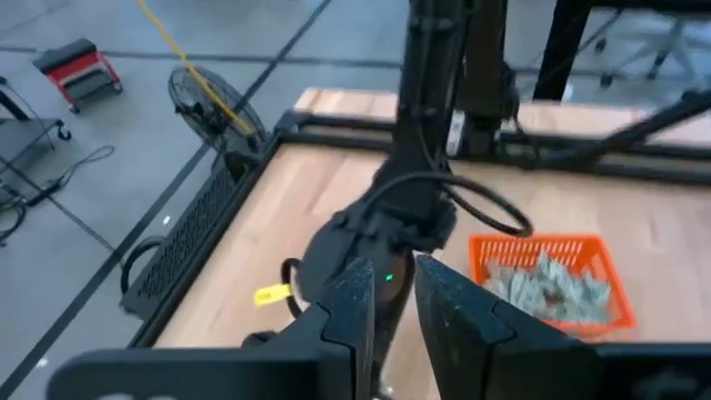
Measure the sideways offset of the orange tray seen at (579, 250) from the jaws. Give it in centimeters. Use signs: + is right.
+25.5
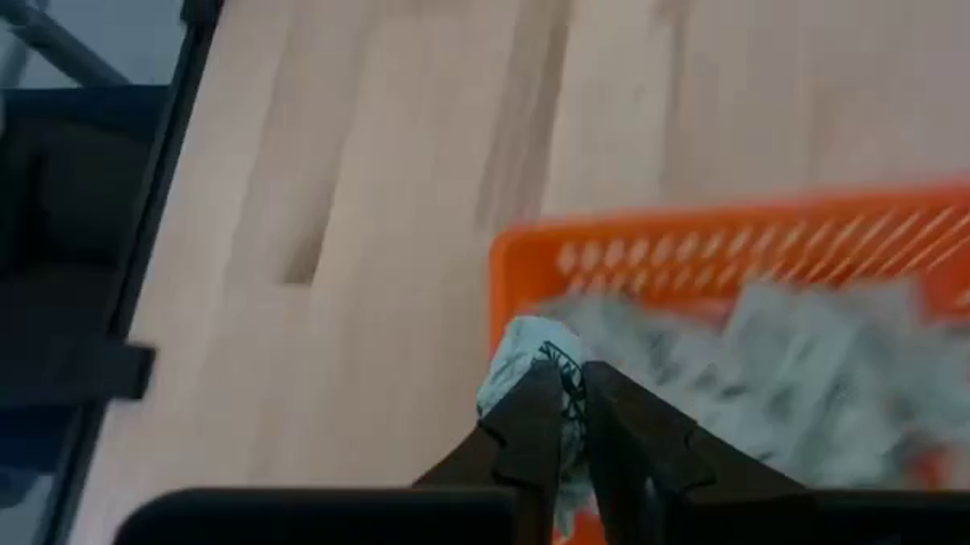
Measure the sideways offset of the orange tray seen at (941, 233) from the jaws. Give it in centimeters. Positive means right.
+10.4
